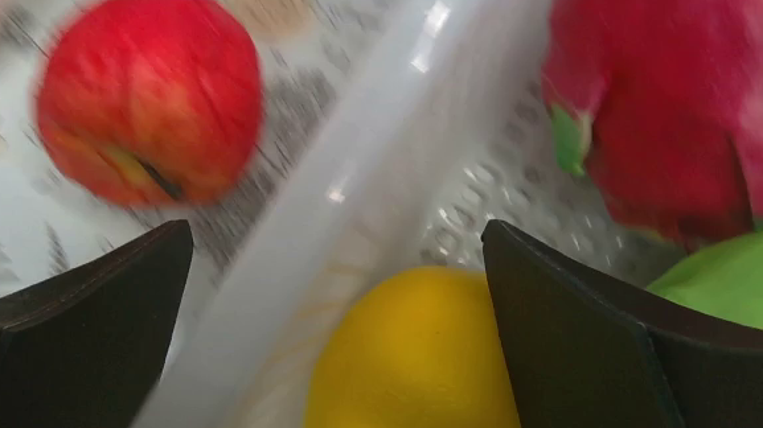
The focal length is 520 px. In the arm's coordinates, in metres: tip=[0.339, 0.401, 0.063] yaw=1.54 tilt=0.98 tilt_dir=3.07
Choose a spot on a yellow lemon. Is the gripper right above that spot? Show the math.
Yellow lemon: pixel (423, 333)
Where the gripper would land: (330, 232)
Gap right in the image ≈ 0.021 m
Gap up in the image ≈ -0.024 m
Image right, in the arm's axes = (cos(yaw), sin(yaw)) = (cos(1.54), sin(1.54)) = (0.031, 1.000)
Image up, in the arm's axes = (-sin(yaw), cos(yaw)) = (-1.000, 0.031)
Move = gap right × image right + gap up × image up = 0.021 × (0.031, 1.000) + (-0.024) × (-1.000, 0.031) = (0.025, 0.020) m
Target = tip + move = (0.339, 0.401) + (0.025, 0.020) = (0.364, 0.421) m
Distance to move = √(0.025² + 0.020²) = 0.032 m
Lined up (within 0.02 m)? 0.032 ≥ 0.02, so no
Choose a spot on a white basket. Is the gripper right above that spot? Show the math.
White basket: pixel (435, 148)
Where the gripper would land: (330, 232)
Gap right in the image ≈ 0.040 m
Gap up in the image ≈ 0.031 m
Image right, in the arm's axes = (cos(yaw), sin(yaw)) = (cos(1.54), sin(1.54)) = (0.031, 1.000)
Image up, in the arm's axes = (-sin(yaw), cos(yaw)) = (-1.000, 0.031)
Move = gap right × image right + gap up × image up = 0.040 × (0.031, 1.000) + 0.031 × (-1.000, 0.031) = (-0.030, 0.041) m
Target = tip + move = (0.339, 0.401) + (-0.030, 0.041) = (0.309, 0.442) m
Distance to move = √((-0.030)² + 0.041²) = 0.051 m
Lined up (within 0.02 m)? 0.051 ≥ 0.02, so no
